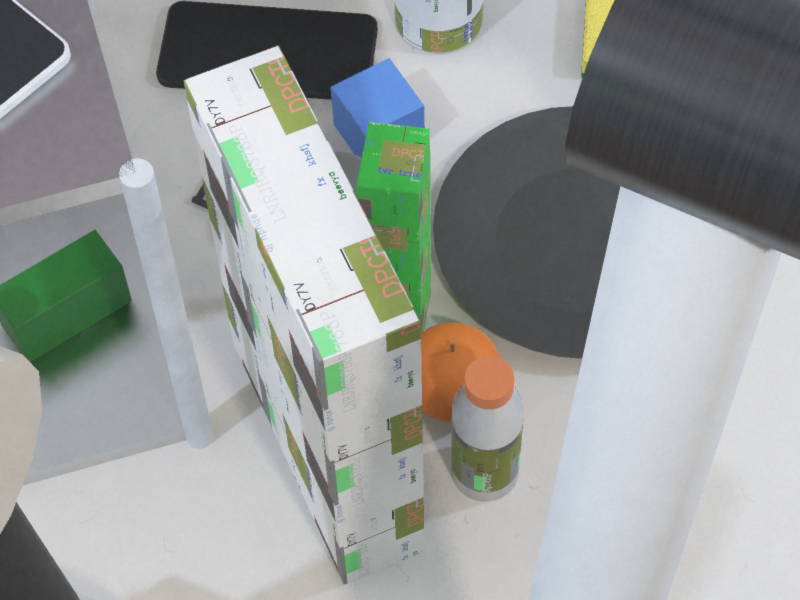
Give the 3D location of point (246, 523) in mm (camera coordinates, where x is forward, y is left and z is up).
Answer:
(1321, 100, -146)

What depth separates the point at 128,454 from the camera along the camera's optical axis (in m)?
1.344

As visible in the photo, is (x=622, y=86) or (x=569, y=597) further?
(x=569, y=597)

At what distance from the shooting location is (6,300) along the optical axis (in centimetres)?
133.0

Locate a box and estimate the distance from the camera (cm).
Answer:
(400, 203), 121.8 cm

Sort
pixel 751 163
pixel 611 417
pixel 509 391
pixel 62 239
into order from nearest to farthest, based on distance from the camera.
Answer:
pixel 751 163
pixel 611 417
pixel 509 391
pixel 62 239

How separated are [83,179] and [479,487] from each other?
374mm

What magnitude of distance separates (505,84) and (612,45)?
34.67 inches

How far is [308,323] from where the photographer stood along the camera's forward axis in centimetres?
103.7

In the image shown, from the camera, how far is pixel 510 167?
1441 millimetres

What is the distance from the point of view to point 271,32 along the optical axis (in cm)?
150.4

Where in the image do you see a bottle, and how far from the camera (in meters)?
[486, 431], 1.238 meters

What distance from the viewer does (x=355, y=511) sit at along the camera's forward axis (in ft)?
3.958

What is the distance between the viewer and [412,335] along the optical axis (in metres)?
1.046

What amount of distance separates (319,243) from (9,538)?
26.7 cm

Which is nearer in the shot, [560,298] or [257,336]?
[257,336]

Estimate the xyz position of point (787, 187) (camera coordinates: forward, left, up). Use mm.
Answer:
(602, -116, 34)

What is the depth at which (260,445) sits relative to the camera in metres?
1.348

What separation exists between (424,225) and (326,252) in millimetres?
227
